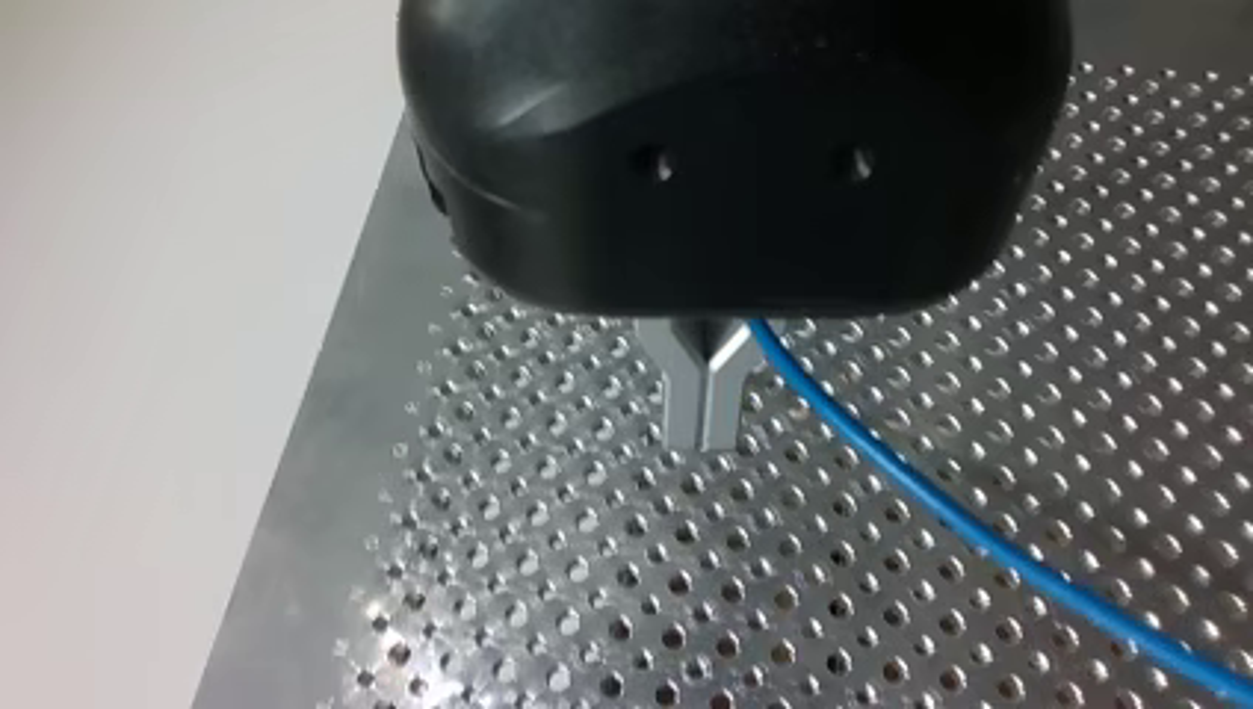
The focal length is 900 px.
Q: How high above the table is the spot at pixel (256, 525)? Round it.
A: It's 0 centimetres up.
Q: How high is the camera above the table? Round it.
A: The camera is at 34 centimetres.
